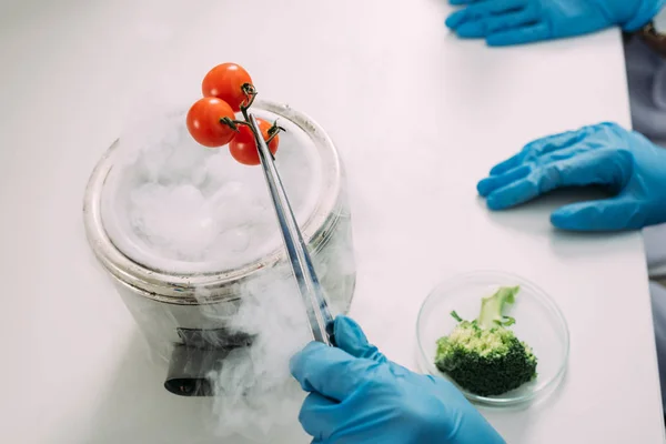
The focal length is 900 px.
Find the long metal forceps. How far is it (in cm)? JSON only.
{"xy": [296, 248], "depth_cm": 51.1}
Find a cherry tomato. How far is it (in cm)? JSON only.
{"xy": [226, 84], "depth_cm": 55.0}
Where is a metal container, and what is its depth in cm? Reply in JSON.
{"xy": [208, 288], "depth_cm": 52.9}
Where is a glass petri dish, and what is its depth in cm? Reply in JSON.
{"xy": [526, 329], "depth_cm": 63.2}
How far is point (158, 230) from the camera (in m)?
0.57
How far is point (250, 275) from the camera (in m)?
0.53
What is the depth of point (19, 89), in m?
0.85
